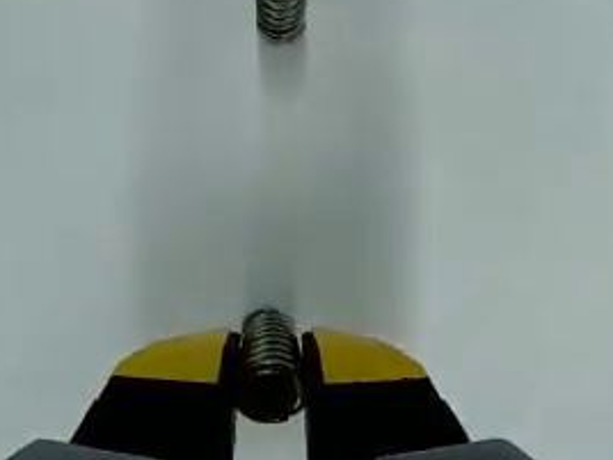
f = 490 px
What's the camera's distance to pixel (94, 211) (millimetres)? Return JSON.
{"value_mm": 149}
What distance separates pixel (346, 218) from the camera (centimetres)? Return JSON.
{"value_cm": 15.5}
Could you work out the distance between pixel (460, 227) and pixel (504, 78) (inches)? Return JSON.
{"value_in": 2.2}
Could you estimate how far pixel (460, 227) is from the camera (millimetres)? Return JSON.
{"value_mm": 159}
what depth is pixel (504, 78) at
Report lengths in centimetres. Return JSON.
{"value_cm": 16.0}
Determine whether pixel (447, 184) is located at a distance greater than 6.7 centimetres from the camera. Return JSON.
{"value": true}
